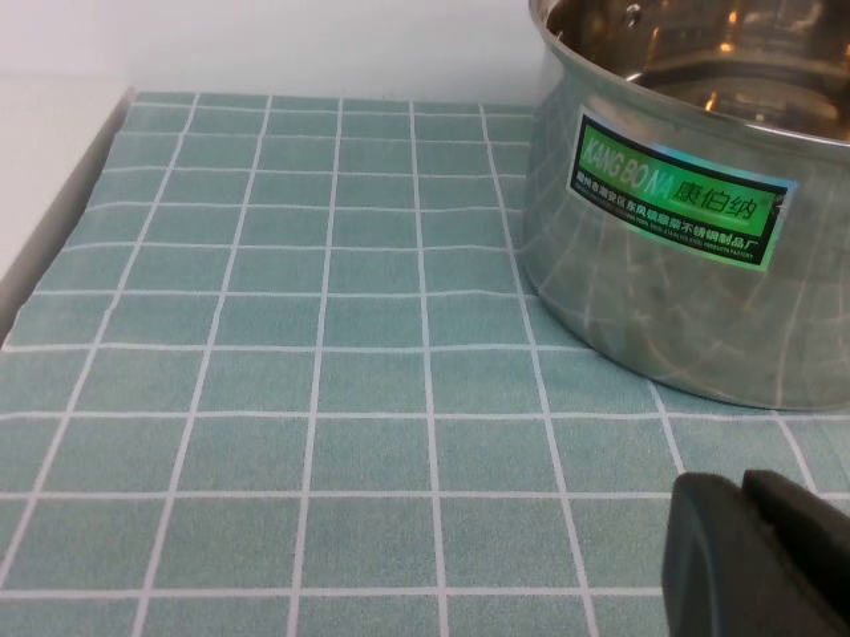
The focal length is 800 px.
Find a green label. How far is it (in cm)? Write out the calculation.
Position in the image: (678, 205)
Edges: (574, 161), (775, 231)
Span in pixels = √((775 − 574)² + (231 − 161)²) = 213 px
Actual span ≈ 8.4 cm
Distance from the camera = focal length × actual span ÷ span in pixels = 800 × 8.4 ÷ 213 = 31.5 cm
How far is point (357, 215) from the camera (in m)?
0.470
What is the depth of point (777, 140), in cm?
26.7
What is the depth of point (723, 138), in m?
0.276
